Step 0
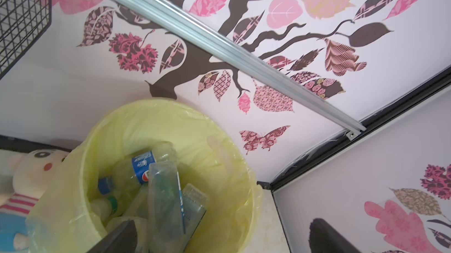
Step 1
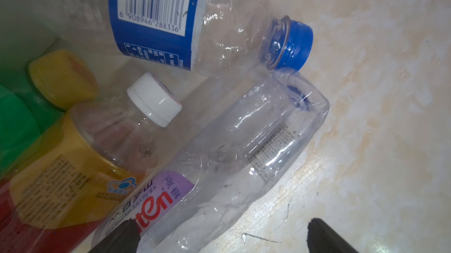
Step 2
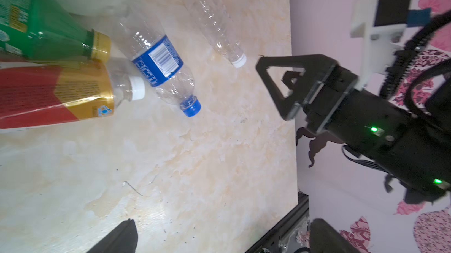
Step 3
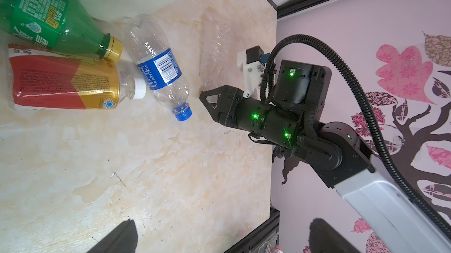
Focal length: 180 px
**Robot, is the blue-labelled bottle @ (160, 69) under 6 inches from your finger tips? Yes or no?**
No

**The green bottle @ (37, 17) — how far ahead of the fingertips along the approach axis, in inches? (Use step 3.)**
The fingertips would come level with the green bottle @ (37, 17) after a forward move of 5.3 inches.

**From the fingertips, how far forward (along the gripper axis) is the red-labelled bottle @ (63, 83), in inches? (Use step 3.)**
The approach-axis offset between the TCP and the red-labelled bottle @ (63, 83) is 4.9 inches.

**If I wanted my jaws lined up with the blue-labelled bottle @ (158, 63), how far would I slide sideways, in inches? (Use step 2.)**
The side offset from the fingertips to the blue-labelled bottle @ (158, 63) works out to 3.0 inches to the left.

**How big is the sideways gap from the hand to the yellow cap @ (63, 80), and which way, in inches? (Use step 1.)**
The lateral shift required before the jaws line up with the yellow cap @ (63, 80) is 3.3 inches to the left.

